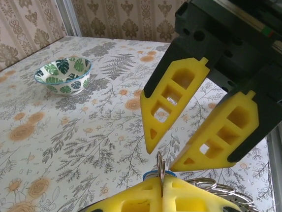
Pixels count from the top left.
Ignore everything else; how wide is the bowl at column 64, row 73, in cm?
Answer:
approximately 11.8 cm
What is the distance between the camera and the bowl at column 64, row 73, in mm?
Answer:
approximately 474 mm
